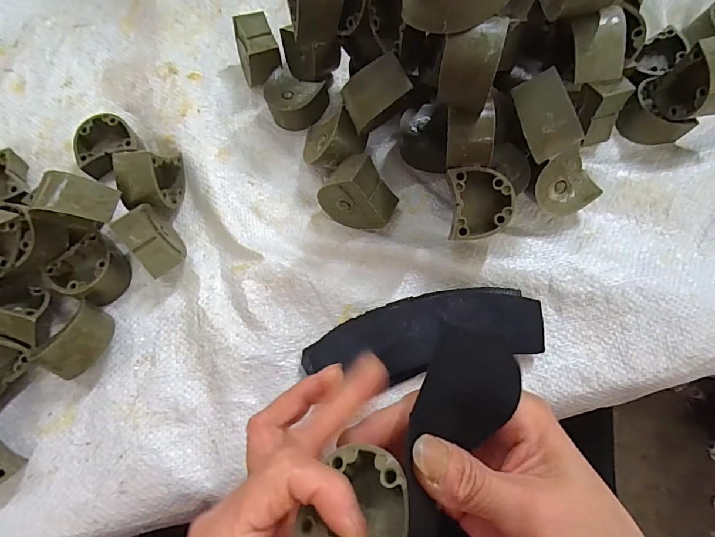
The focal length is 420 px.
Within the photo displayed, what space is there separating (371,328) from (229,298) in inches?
4.05

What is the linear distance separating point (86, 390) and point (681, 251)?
1.367ft

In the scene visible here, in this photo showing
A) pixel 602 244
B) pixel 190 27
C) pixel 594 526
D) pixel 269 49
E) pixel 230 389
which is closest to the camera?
pixel 594 526

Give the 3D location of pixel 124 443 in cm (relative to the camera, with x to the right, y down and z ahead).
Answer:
(-14.5, 10.9, 26.4)

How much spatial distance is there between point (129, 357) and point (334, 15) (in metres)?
0.27

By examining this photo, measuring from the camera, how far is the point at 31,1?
1.342ft

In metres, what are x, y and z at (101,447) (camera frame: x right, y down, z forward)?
(-0.160, 0.112, 0.265)

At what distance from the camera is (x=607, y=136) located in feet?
1.07

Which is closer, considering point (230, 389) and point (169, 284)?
point (230, 389)

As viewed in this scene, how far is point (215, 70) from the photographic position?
1.200 feet

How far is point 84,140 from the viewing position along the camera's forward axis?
0.33 metres

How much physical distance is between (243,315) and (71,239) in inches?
5.38

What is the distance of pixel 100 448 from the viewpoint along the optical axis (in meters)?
0.27

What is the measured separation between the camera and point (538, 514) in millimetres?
153

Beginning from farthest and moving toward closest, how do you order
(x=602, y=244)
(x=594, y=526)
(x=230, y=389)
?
(x=602, y=244)
(x=230, y=389)
(x=594, y=526)

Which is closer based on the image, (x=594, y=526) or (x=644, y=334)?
(x=594, y=526)

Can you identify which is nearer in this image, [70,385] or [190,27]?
[70,385]

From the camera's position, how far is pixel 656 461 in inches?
34.68

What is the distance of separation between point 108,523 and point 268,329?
5.79 inches

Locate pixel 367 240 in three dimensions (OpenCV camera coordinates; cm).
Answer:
(0.7, -2.0, 30.3)

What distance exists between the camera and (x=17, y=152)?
0.34m

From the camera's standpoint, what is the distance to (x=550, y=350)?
0.28 meters

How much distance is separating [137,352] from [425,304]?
19.8 centimetres
